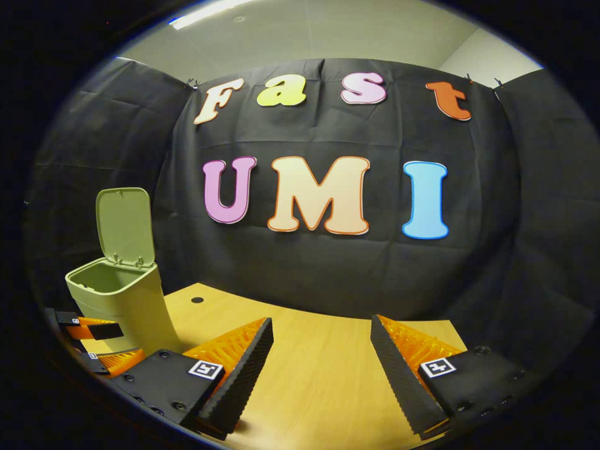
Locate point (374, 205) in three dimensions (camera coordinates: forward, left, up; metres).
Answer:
(0.580, -0.219, 0.070)

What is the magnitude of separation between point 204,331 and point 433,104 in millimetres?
1180

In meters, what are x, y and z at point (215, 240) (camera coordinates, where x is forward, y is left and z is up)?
(0.781, 0.343, -0.065)

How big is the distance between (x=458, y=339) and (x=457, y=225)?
15.65 inches

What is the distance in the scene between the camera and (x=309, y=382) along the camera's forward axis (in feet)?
1.002

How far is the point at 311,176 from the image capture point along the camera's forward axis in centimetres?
65.0

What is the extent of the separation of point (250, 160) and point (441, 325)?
0.945 m

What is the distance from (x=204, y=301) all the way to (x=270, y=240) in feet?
1.211

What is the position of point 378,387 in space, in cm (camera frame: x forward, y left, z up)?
(27.1, -15.5, -37.8)

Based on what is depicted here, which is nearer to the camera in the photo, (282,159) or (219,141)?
(282,159)

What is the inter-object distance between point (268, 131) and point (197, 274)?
0.750 m

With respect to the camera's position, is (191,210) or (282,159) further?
(191,210)

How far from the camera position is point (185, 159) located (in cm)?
86.5

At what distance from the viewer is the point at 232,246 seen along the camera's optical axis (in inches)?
29.54

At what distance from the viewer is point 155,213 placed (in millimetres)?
945

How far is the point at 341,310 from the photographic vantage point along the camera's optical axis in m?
0.617

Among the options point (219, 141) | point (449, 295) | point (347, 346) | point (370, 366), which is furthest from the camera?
point (219, 141)

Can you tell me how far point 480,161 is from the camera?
0.468 metres

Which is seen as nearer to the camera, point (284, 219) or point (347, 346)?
point (347, 346)

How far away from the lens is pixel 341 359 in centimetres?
38.6

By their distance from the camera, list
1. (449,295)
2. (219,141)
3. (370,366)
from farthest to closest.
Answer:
(219,141), (449,295), (370,366)

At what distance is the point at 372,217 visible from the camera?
1.904 ft

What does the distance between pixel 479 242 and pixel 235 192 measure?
2.856ft
